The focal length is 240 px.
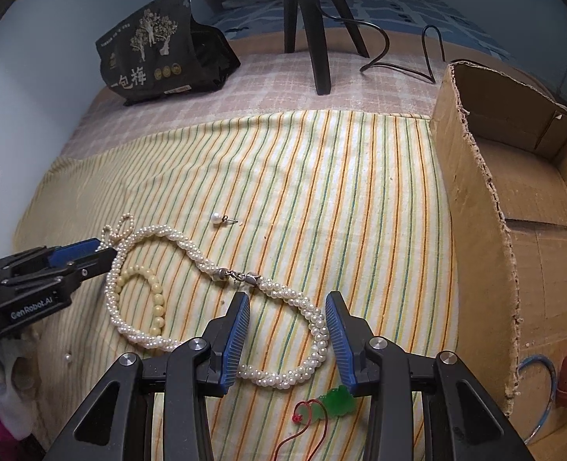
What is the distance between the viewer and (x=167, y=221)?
169 millimetres

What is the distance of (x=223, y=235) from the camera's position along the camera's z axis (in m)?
0.15

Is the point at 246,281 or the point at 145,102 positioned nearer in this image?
the point at 246,281

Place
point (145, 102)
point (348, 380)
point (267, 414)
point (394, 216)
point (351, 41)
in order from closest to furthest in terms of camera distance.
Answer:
point (348, 380) → point (267, 414) → point (394, 216) → point (351, 41) → point (145, 102)

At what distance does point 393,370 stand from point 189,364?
2.54 inches

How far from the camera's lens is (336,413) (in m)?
0.09

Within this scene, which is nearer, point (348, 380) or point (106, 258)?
point (348, 380)

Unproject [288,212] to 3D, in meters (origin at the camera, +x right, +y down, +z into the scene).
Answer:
(0.003, -0.011, 0.149)

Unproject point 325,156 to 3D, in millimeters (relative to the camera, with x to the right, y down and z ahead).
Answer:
(29, -52, 162)

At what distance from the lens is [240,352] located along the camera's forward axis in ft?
0.30

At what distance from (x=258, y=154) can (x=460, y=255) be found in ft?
0.50

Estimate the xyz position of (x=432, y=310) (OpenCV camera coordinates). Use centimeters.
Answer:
(7.9, 4.2, 10.5)

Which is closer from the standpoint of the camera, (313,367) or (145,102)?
(313,367)

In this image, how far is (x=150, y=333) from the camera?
13.1 centimetres

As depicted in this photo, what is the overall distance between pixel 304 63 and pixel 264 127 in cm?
13.7

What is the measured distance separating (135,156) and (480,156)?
291 millimetres

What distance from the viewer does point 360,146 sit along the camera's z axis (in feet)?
0.53

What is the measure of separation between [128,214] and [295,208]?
0.498 feet

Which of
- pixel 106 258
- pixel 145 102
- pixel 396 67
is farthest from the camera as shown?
pixel 145 102

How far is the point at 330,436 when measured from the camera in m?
0.09

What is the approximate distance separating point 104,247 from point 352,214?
0.691 feet

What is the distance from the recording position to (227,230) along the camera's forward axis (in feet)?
0.51

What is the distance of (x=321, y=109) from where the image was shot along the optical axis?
0.18 m
